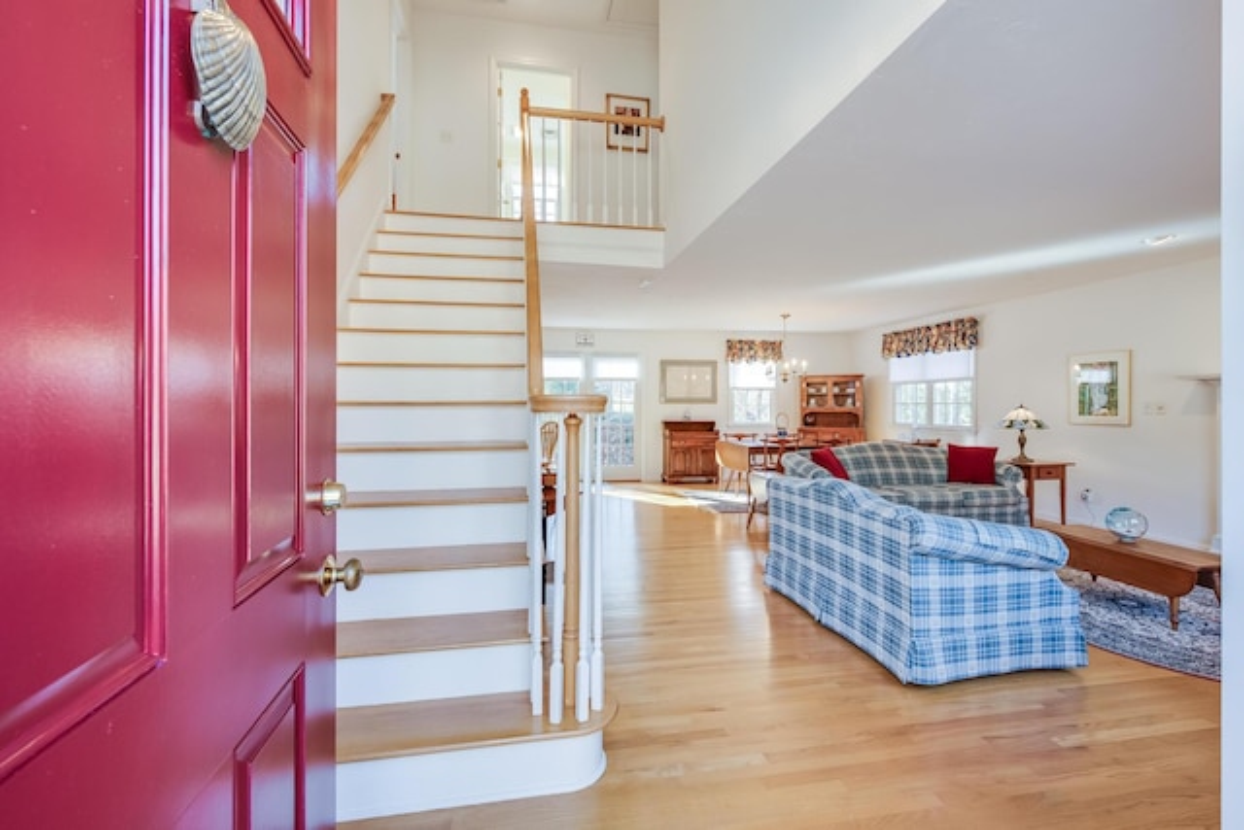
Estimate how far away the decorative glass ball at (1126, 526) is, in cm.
339.0
